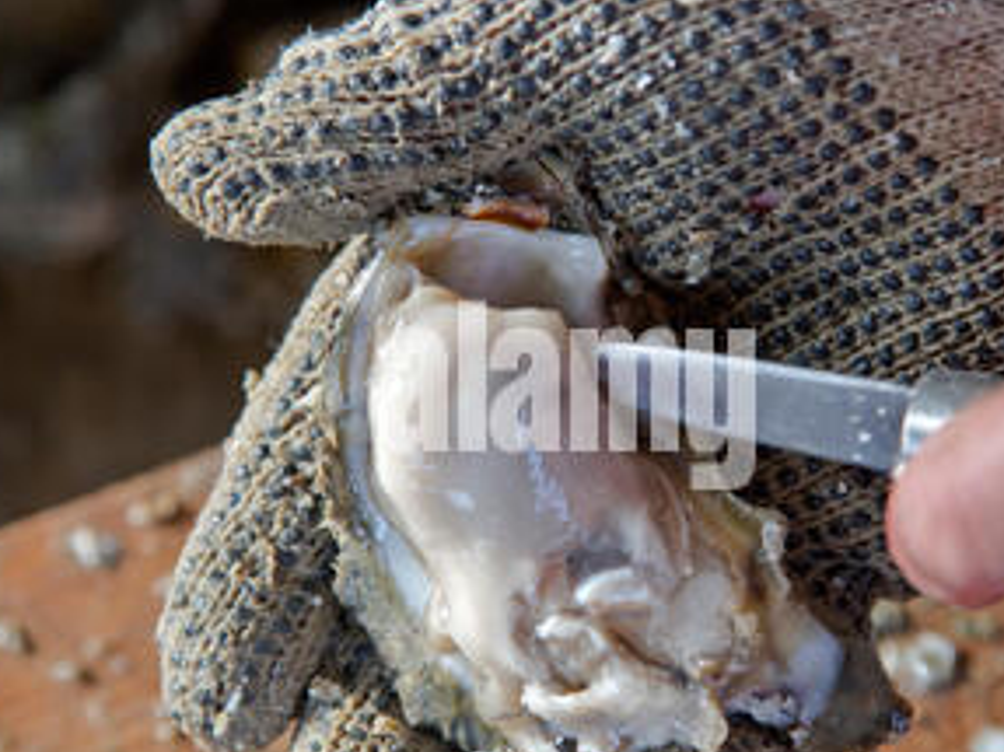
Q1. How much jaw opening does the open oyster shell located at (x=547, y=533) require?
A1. Just about 76 millimeters.

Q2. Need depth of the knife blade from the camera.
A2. Somewhere near 366 millimeters.

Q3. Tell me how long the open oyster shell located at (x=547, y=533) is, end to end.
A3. 117 millimeters, roughly.

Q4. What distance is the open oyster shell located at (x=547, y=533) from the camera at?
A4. Maybe 400 millimeters.

